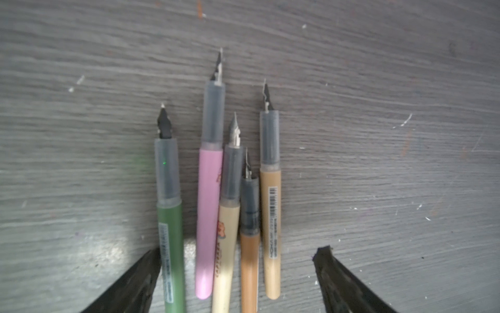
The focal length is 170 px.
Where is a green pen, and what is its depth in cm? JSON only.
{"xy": [170, 244], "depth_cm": 8.9}
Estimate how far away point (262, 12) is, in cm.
9.3
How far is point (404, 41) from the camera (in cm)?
11.9
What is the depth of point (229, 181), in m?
0.091
